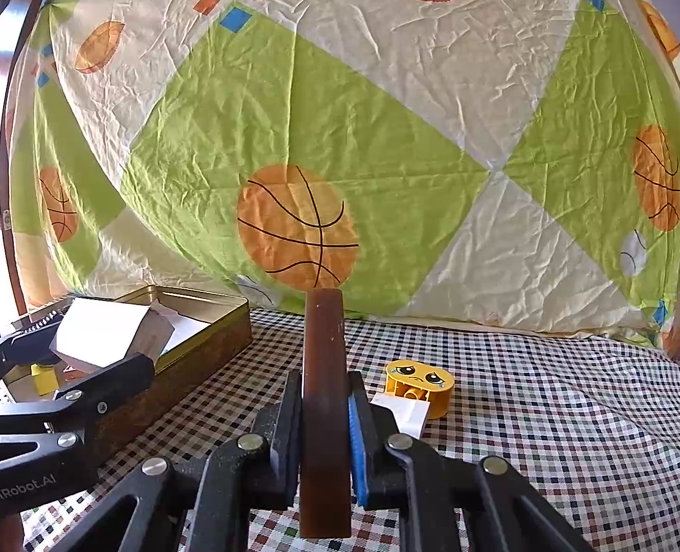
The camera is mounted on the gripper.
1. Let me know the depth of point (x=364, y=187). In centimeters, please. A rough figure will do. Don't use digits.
Thirty-five centimetres.
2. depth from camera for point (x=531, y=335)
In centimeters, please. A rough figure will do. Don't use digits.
Thirty-seven centimetres.
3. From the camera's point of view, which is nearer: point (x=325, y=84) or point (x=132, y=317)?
Point (x=132, y=317).
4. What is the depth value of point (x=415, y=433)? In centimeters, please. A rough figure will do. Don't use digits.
Twenty centimetres.
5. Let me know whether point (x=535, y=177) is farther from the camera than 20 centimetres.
Yes.
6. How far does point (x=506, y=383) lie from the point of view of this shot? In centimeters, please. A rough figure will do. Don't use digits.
Twenty-eight centimetres.
